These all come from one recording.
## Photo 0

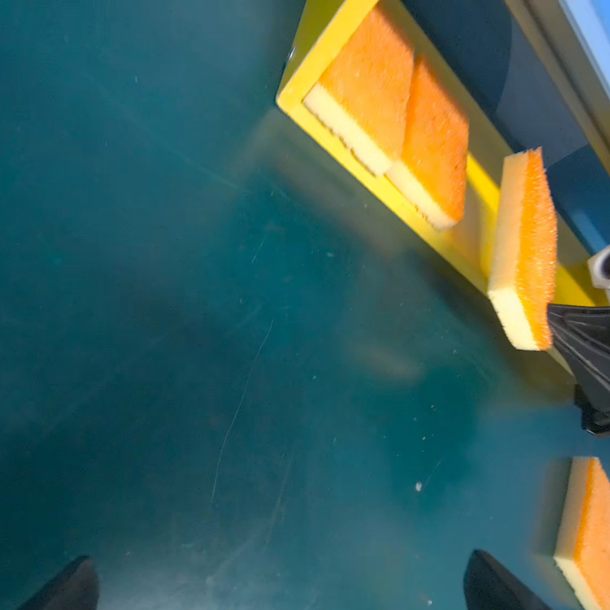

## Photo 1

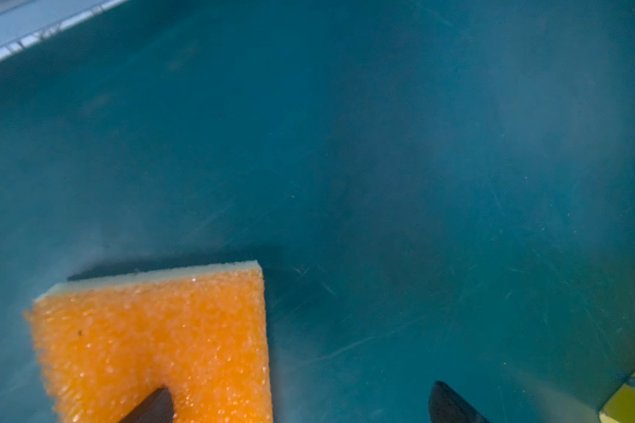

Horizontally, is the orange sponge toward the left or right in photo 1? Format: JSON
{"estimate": "left"}
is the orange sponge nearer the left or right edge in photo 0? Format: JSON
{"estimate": "right"}
